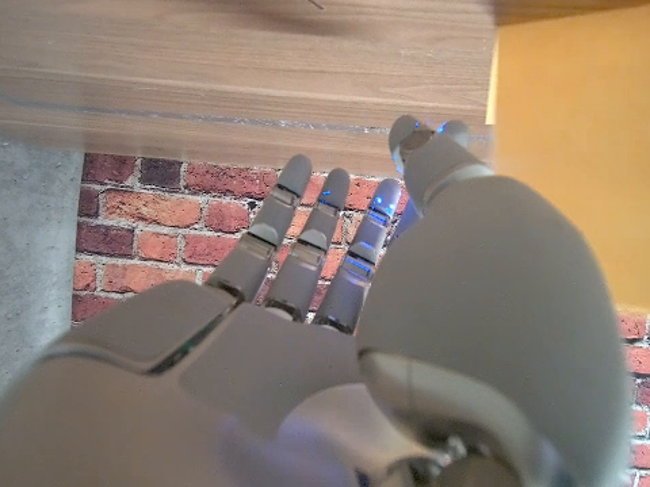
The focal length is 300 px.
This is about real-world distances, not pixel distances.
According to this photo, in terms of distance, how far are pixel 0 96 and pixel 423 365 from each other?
52.4 cm

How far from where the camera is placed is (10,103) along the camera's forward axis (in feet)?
1.300

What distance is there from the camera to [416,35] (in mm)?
183

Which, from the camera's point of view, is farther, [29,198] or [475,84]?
[29,198]

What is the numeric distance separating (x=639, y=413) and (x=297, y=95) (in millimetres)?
905

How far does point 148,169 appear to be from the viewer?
0.642 metres

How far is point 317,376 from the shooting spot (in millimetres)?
59

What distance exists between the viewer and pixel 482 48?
18.5cm

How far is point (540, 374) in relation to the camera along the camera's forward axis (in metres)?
0.041

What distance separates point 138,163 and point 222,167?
0.543 ft

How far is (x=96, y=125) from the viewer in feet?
1.461

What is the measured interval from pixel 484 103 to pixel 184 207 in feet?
1.872

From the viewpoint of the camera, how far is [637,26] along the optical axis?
0.435 feet

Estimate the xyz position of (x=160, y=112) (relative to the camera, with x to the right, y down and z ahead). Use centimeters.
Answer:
(-18.5, -13.7, 36.9)

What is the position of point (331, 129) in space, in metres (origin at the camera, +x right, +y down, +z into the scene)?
(0.009, -0.124, 0.360)

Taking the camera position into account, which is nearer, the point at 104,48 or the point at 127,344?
the point at 127,344

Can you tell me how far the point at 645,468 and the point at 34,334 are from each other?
52.11 inches

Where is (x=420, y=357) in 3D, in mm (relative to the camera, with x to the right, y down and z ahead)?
(16, 17, 47)

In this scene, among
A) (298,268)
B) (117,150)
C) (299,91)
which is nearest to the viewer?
(298,268)

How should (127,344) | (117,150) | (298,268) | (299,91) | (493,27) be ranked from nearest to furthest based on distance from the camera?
1. (127,344)
2. (298,268)
3. (493,27)
4. (299,91)
5. (117,150)

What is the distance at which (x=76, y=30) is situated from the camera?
0.227 meters

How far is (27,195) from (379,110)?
0.690 m

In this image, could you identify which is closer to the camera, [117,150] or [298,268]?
[298,268]
